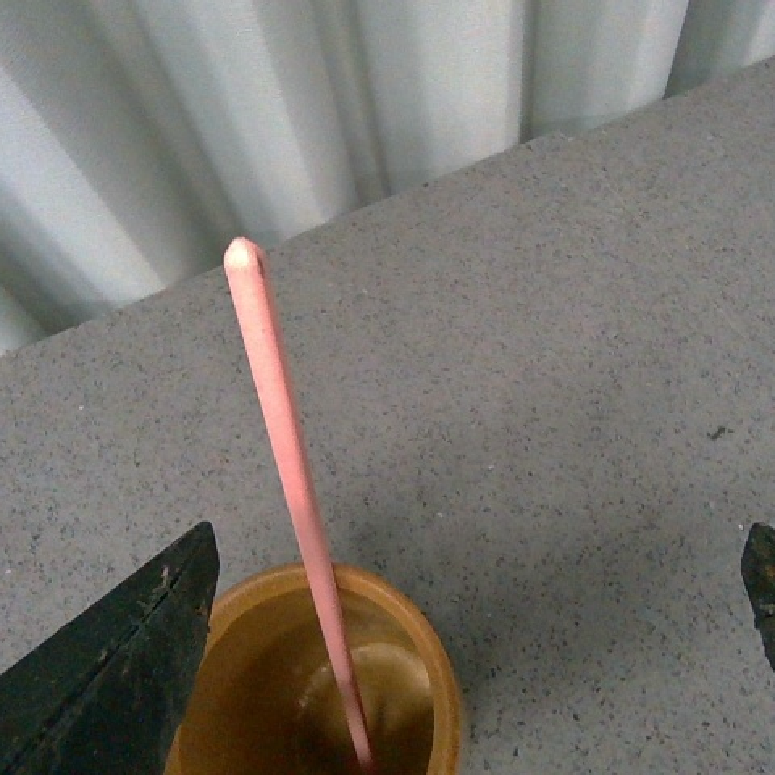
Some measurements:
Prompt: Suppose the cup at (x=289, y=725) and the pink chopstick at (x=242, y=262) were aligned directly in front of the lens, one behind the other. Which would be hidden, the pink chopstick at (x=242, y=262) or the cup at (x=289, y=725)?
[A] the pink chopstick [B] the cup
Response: B

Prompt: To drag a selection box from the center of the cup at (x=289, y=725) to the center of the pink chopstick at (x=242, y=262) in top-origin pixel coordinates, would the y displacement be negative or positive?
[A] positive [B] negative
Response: B

